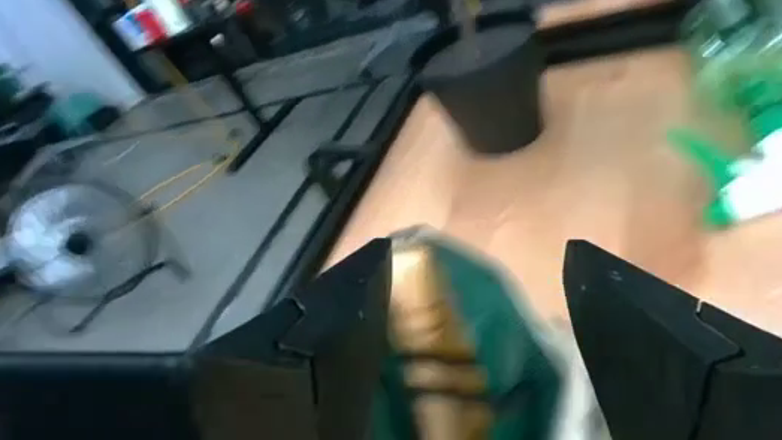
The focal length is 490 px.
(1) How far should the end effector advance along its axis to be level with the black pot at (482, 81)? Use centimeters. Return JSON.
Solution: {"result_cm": 28.9}
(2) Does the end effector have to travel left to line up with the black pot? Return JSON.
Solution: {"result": false}
